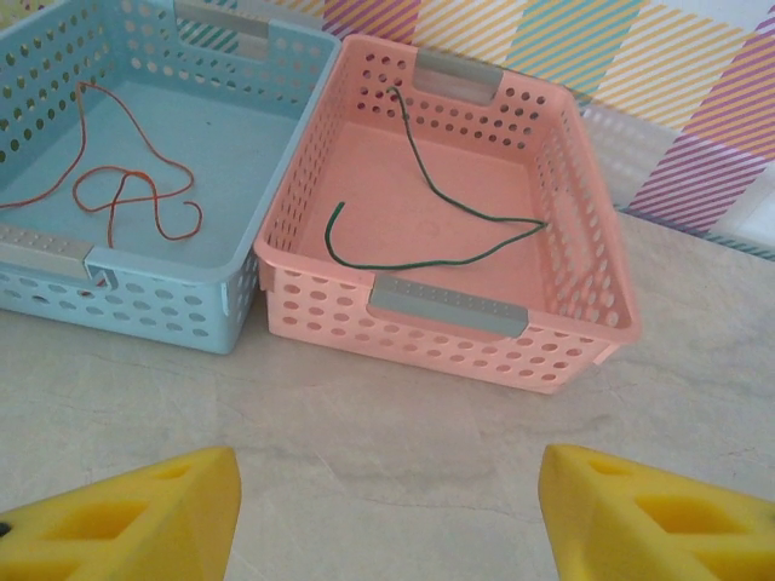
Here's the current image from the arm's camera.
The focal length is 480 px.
Is it the pink basket located at (523, 317) or the blue basket located at (224, 105) that is farther from the gripper's fingertips? The blue basket.
Given that the blue basket located at (224, 105) won't move, must the grey strip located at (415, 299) go left or right to reach it? Left.
Tell me if the grey strip is up or down from the blue basket located at (224, 105) in this photo. Down.
